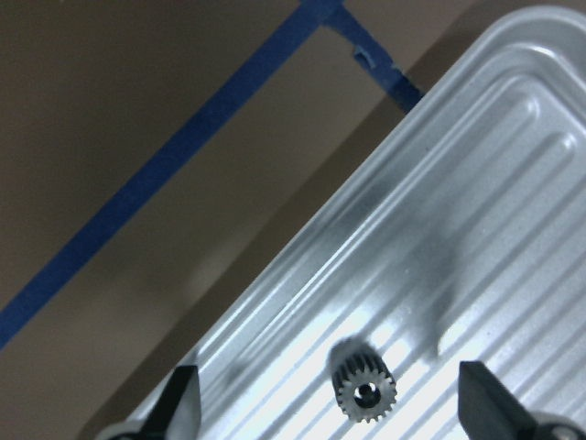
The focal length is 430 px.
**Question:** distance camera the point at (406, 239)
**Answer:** ~15.5 cm

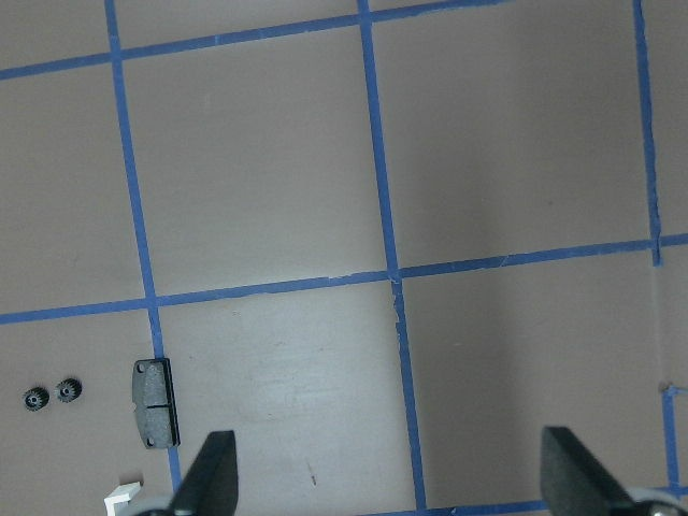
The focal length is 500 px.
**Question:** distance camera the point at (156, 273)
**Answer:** ~48.8 cm

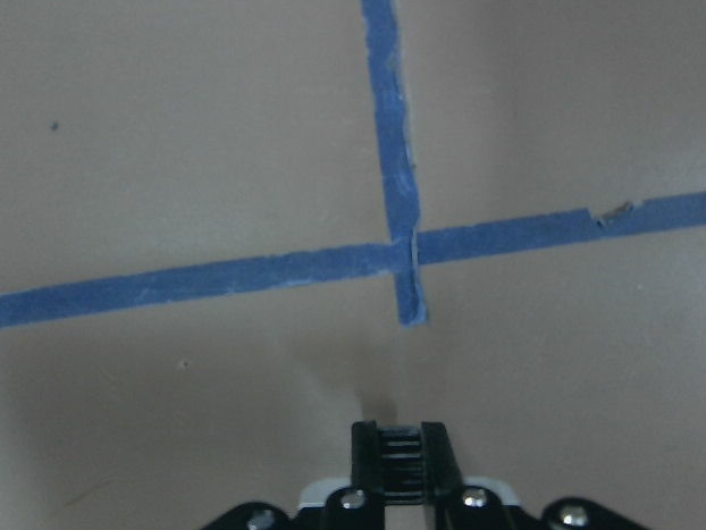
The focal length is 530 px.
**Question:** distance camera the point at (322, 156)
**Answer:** ~15.0 cm

